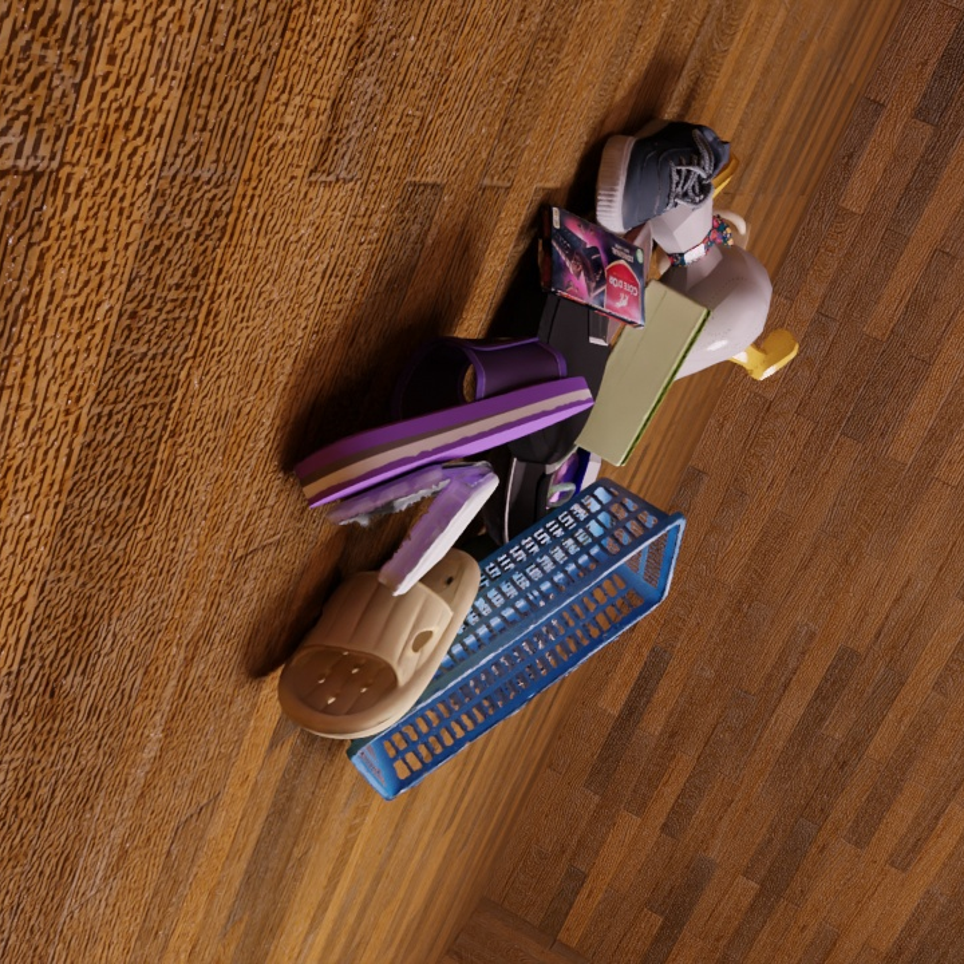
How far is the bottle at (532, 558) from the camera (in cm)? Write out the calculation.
Edge pixels: (486, 597), (601, 526)
Actual size: about 15.0 cm
Size in the image = sqrt((601 - 486)^2 + (597 - 526)^2) = 135 px
Focal length: about 1230 px
Depth = focal length * actual size / size in the image = 1230 * 15.0 / 135 = 136.7 cm
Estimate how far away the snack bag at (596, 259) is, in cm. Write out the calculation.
Edge pixels: (549, 208), (643, 325)
Actual size: about 12.9 cm
Size in the image = sqrt((643 - 549)^2 + (325 - 208)^2) = 150 px
Depth = focal length * actual size / size in the image = 1230 * 12.9 / 150 = 105.8 cm
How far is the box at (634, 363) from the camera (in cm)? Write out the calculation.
Edge pixels: (684, 295), (593, 453)
Actual size: about 18.8 cm
Size in the image = sqrt((684 - 593)^2 + (453 - 295)^2) = 182 px
Depth = focal length * actual size / size in the image = 1230 * 18.8 / 182 = 127.1 cm
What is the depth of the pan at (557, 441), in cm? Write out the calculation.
Edge pixels: (557, 293), (506, 541)
Actual size: about 24.0 cm
Size in the image = sqrt((557 - 506)^2 + (541 - 293)^2) = 253 px
Depth = focal length * actual size / size in the image = 1230 * 24.0 / 253 = 116.7 cm
